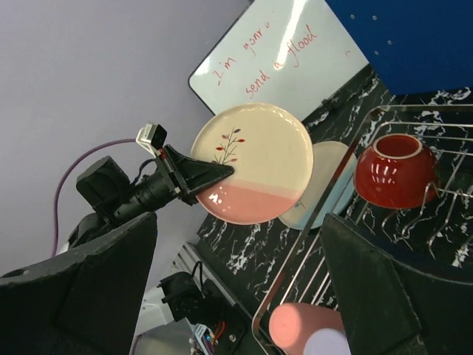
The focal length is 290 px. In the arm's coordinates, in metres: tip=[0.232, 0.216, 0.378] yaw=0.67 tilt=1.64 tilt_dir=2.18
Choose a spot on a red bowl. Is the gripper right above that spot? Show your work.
Red bowl: at (396, 168)
Where the gripper would land: below the picture
Gap right in the picture: about 0.050 m
Gap up in the picture: about 0.187 m
Picture right, in the arm's axes = (cos(yaw), sin(yaw)) = (cos(0.67), sin(0.67)) = (0.784, 0.621)
Picture up, in the arm's axes = (-sin(yaw), cos(yaw)) = (-0.621, 0.784)
Move = gap right * picture right + gap up * picture up = 0.050 * (0.784, 0.621) + 0.187 * (-0.621, 0.784) = (-0.077, 0.178) m
New position = tip + move = (0.232, 0.216) + (-0.077, 0.178) = (0.155, 0.394) m
Distance to move = sqrt((-0.077)^2 + 0.178^2) = 0.194 m
Lined up (within 0.02 m)? 0.194 >= 0.02, so no
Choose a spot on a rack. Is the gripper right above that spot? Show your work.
Rack: at (396, 225)
Where the gripper would land: below the picture
Gap right in the picture: about -0.003 m
Gap up in the picture: about 0.183 m
Picture right, in the arm's axes = (cos(yaw), sin(yaw)) = (cos(0.67), sin(0.67)) = (0.784, 0.621)
Picture up, in the arm's axes = (-sin(yaw), cos(yaw)) = (-0.621, 0.784)
Move = gap right * picture right + gap up * picture up = -0.003 * (0.784, 0.621) + 0.183 * (-0.621, 0.784) = (-0.116, 0.142) m
New position = tip + move = (0.232, 0.216) + (-0.116, 0.142) = (0.116, 0.358) m
Distance to move = sqrt((-0.116)^2 + 0.142^2) = 0.183 m
Lined up (within 0.02 m)? 0.183 >= 0.02, so no
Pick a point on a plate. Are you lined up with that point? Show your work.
Plate: at (256, 138)
Where the gripper would land: below the picture
Gap right in the picture: about -0.099 m
Gap up in the picture: about 0.300 m
Picture right, in the arm's axes = (cos(yaw), sin(yaw)) = (cos(0.67), sin(0.67)) = (0.784, 0.621)
Picture up, in the arm's axes = (-sin(yaw), cos(yaw)) = (-0.621, 0.784)
Move = gap right * picture right + gap up * picture up = -0.099 * (0.784, 0.621) + 0.300 * (-0.621, 0.784) = (-0.264, 0.174) m
New position = tip + move = (0.232, 0.216) + (-0.264, 0.174) = (-0.032, 0.390) m
Distance to move = sqrt((-0.264)^2 + 0.174^2) = 0.316 m
Lined up (within 0.02 m)? 0.316 >= 0.02, so no
